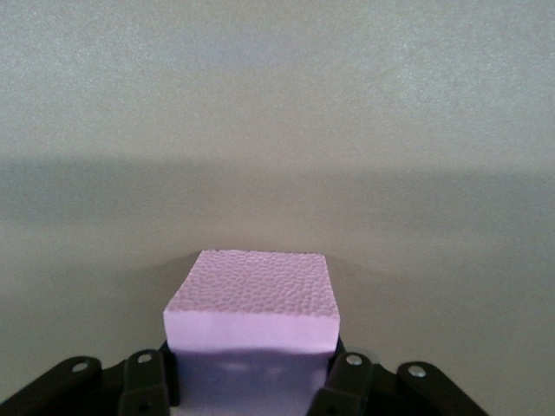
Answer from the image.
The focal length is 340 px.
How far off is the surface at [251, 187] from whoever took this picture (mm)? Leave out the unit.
157
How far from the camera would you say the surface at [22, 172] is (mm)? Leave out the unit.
153
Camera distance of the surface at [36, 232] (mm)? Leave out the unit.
161
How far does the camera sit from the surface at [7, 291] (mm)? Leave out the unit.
169
